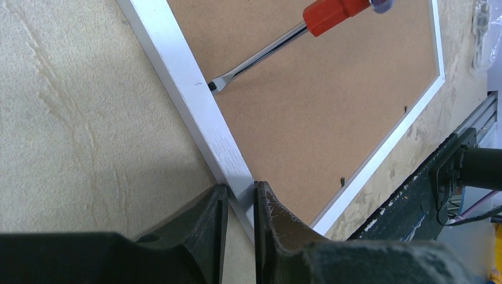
How far would the fingers have to move in a straight line to touch the screwdriver near (327,13)? Reply in plain English.
=> The distance from the fingertips to the screwdriver near (327,13) is 9.8 centimeters.
